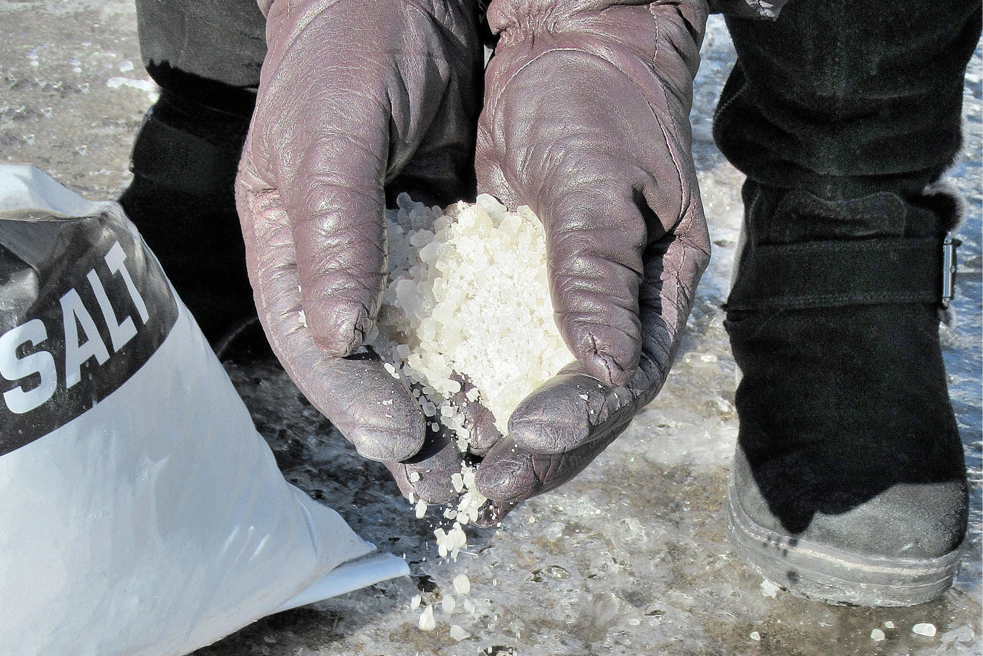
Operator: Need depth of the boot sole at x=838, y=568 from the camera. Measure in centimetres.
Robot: It's 59.5 cm away.
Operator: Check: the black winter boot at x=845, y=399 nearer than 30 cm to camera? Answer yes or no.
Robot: no
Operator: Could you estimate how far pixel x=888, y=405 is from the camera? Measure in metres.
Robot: Pixel x=888, y=405 sits about 0.612 m away.
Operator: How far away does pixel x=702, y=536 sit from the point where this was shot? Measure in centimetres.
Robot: The camera is 62.2 cm from pixel x=702, y=536.
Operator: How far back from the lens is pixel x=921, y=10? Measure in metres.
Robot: 0.578 m.
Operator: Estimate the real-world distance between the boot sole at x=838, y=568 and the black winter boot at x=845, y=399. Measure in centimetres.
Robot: Estimated: 8.4 cm.
